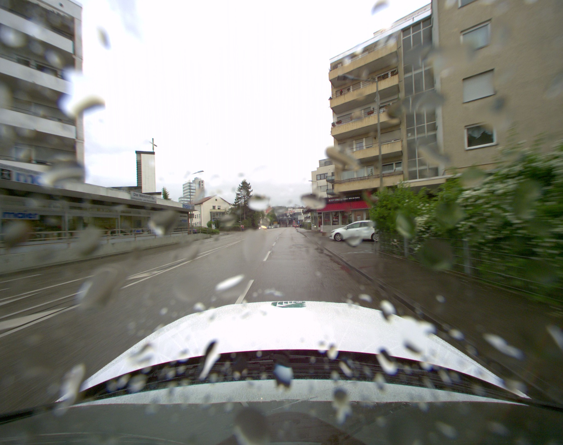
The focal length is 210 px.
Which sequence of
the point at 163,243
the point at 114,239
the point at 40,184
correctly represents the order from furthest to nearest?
the point at 163,243
the point at 114,239
the point at 40,184

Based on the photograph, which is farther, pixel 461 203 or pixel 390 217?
pixel 390 217

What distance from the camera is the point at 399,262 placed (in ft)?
24.7

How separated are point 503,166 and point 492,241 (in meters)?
1.48

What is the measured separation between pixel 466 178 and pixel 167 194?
44.4 meters

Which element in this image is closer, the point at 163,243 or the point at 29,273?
the point at 29,273

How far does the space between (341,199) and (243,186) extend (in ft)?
175

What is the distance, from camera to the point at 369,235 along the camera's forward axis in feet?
47.5

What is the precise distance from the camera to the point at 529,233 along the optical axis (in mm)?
3534

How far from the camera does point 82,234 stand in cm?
1418

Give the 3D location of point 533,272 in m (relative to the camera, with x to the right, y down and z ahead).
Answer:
(4.28, 0.87, 3.63)

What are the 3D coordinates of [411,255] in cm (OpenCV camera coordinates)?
(466, 125, 778)

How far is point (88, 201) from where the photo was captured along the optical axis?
45.1 feet

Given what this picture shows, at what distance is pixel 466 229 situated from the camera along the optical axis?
4734 mm

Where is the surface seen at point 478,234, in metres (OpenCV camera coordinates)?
(4.11, 0.28, 4.48)

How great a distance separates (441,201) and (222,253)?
31.0 feet

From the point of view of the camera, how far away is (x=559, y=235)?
3.20 metres

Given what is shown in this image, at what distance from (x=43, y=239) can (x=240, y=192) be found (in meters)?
58.6

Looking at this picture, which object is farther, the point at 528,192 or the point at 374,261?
the point at 374,261

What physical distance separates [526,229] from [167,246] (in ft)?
72.7

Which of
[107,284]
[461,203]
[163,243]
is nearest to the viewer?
[461,203]

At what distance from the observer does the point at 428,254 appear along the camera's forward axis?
21.4 ft

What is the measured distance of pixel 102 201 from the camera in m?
14.6
